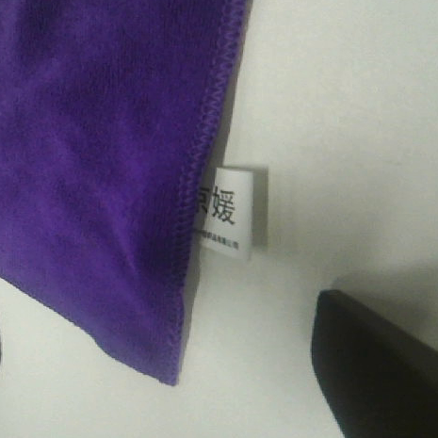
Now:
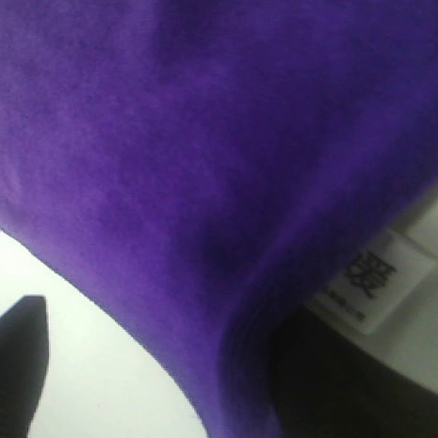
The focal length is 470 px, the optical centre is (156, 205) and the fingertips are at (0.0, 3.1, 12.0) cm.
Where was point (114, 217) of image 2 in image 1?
out of view
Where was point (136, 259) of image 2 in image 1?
[17, 221]
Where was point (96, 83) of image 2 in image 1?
out of view
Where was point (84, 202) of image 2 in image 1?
out of view
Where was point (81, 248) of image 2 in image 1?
out of view
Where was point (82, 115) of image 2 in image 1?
out of view
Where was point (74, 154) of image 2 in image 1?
out of view
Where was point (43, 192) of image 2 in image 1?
out of view
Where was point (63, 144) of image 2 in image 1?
out of view
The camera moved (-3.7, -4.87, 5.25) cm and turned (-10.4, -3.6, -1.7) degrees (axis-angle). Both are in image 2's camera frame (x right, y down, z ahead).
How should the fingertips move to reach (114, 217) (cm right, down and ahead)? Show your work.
In image 1: out of view, so can't triangulate
Estimated depth ≈ 13.8 cm
Right of the camera = (x − centre x) × depth / focal length = (114 − 156) × 13.8 / 470 = -1.2 cm
Down from the camera = (y − centre y) × depth / focal length = (217 − 205) × 13.8 / 470 = 0.4 cm
Offset = (right, down, depth) − fingertips = (-1.2, 0.4, 13.8) − (0.0, 3.1, 12.0) = (-1.2, -2.7, 1.8) cm
Between the fingers? no
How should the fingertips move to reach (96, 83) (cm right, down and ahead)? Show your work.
In image 1: out of view, so can't triangulate
Estimated depth ≈ 12.4 cm
Right of the camera = (x − centre x) × depth / focal length = (96 − 156) × 12.4 / 470 = -1.6 cm
Down from the camera = (y − centre y) × depth / focal length = (83 − 205) × 12.4 / 470 = -3.2 cm
Offset = (right, down, depth) − fingertips = (-1.6, -3.2, 12.4) − (0.0, 3.1, 12.0) = (-1.6, -6.3, 0.4) cm
Between the fingers? no
